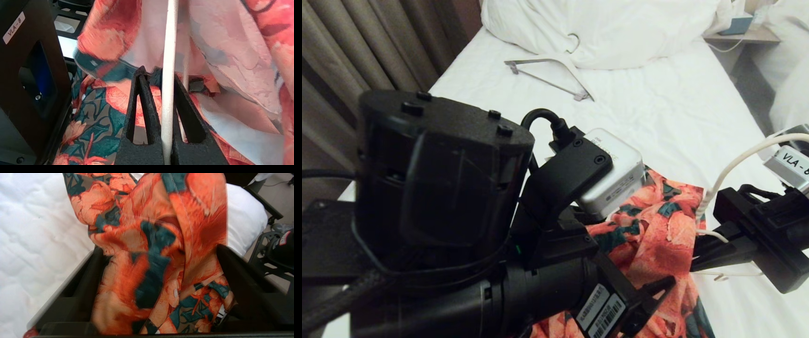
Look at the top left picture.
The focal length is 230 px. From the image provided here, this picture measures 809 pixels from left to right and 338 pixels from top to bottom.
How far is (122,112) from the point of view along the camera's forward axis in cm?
35.8

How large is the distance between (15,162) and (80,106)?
0.135 metres

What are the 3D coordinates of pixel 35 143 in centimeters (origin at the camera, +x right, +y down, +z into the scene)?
(-17.4, 9.6, 34.6)

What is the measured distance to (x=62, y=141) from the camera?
0.379 meters

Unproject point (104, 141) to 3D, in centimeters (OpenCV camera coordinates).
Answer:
(-6.4, 8.8, 33.7)

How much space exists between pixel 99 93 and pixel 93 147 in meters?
0.098

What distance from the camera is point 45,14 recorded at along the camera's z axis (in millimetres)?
292

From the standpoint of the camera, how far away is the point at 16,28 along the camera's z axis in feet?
0.774

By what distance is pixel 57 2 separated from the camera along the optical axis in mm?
589

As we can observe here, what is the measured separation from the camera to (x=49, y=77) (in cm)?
36.4

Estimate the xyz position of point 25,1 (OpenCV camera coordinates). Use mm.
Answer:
(-135, -91, 246)

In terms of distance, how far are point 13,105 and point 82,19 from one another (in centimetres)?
35.8

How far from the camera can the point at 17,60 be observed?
25.0 cm

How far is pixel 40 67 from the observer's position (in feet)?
1.131

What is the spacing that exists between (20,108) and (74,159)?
11.0cm

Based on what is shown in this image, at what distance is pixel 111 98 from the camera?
0.378 metres

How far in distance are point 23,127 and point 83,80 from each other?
164mm
